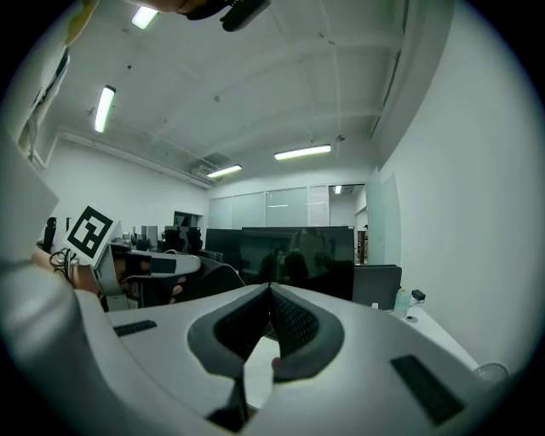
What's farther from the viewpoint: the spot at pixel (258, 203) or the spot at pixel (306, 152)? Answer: spot at pixel (258, 203)
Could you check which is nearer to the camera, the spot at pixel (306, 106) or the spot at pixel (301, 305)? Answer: spot at pixel (301, 305)
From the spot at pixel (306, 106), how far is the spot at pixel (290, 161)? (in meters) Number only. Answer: 1.44
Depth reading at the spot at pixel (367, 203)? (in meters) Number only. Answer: 2.40
